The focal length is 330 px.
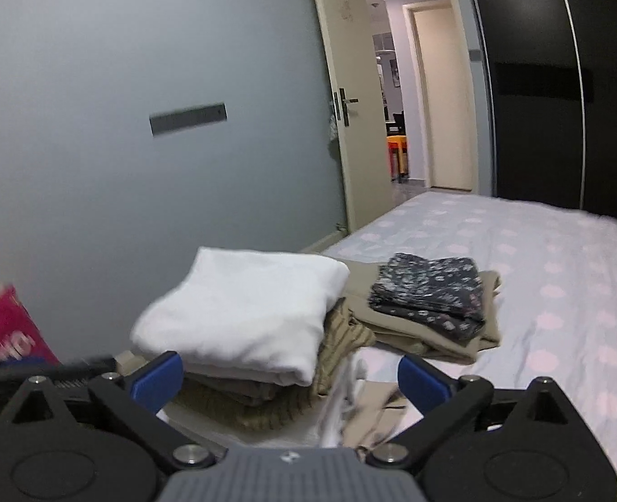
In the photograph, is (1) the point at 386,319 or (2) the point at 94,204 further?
(2) the point at 94,204

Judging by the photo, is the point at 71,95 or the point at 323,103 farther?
the point at 323,103

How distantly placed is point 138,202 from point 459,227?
1355 mm

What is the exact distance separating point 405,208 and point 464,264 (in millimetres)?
932

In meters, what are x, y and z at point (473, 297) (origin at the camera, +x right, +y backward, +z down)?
(0.250, -0.464, 0.066)

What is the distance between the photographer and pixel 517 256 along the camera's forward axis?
2.956 ft

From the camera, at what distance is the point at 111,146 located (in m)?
1.229

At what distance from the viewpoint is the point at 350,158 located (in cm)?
225.8

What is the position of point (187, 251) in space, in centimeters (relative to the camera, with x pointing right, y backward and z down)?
(-59.9, -160.4, 0.0)

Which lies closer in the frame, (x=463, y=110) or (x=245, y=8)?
(x=245, y=8)

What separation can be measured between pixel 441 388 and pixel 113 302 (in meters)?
1.554

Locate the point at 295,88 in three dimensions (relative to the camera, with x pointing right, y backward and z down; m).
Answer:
(-0.069, -1.961, -1.022)

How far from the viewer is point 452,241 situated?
1094 millimetres

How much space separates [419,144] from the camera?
146.35 inches

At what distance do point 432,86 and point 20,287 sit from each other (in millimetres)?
4109

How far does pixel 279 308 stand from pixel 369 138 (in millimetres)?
2434

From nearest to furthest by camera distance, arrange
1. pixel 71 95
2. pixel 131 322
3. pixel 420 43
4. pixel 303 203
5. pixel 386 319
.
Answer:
pixel 386 319, pixel 71 95, pixel 131 322, pixel 303 203, pixel 420 43

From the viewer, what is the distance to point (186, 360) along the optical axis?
25.4cm

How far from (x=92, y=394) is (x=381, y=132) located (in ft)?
9.334

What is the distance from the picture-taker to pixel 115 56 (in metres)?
1.133

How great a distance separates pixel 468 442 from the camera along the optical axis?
5.6 cm

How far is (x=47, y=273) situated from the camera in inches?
42.46

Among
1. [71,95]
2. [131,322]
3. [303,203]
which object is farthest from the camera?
[303,203]
